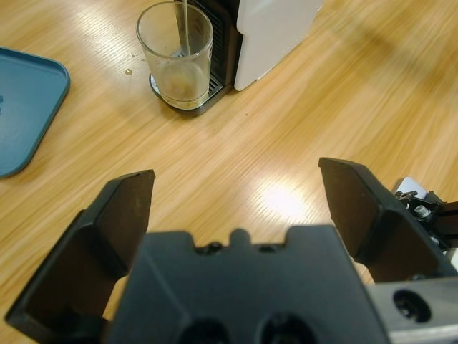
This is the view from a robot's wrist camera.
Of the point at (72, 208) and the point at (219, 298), the point at (72, 208) is lower.
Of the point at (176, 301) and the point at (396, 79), the point at (396, 79) is lower.
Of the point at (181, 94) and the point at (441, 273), the point at (441, 273) is higher.
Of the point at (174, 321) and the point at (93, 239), the point at (93, 239) is lower.
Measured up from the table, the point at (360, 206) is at 20.0 cm.
